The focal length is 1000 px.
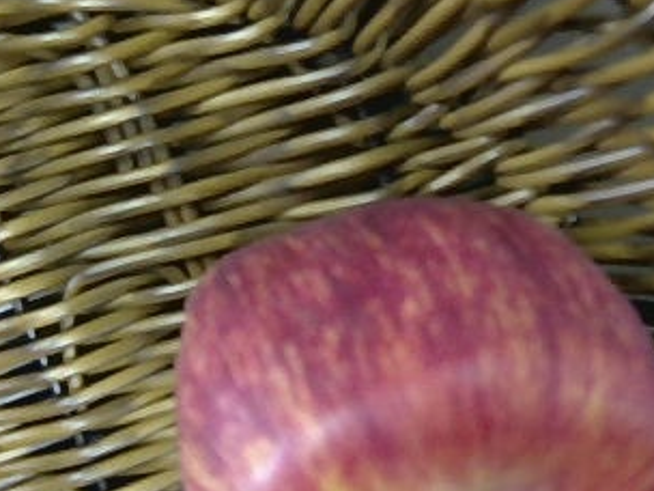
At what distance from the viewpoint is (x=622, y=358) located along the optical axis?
113mm

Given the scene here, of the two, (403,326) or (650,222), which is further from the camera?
(650,222)

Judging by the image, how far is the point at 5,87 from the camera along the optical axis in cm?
16.4

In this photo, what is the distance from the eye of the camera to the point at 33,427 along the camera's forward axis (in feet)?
0.593

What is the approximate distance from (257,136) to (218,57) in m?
0.015

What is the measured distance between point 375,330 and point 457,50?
6.7cm

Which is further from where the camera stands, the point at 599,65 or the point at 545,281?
the point at 599,65

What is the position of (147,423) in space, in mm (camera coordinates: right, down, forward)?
(-32, 31, 181)

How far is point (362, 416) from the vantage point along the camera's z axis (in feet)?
0.347

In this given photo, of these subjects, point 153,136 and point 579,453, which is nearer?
point 579,453

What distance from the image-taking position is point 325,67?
166 mm

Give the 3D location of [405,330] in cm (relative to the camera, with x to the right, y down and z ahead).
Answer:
(0.9, 0.9, 10.9)

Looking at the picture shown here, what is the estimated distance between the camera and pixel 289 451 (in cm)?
10.6

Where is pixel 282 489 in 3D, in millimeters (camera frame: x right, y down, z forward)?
(-5, 25, 107)

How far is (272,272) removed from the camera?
4.65 inches

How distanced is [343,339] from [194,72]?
7.2cm

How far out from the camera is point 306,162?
171 millimetres

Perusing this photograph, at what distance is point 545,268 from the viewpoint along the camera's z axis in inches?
4.61

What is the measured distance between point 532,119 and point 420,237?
5.4 centimetres

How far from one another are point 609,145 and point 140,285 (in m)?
0.084
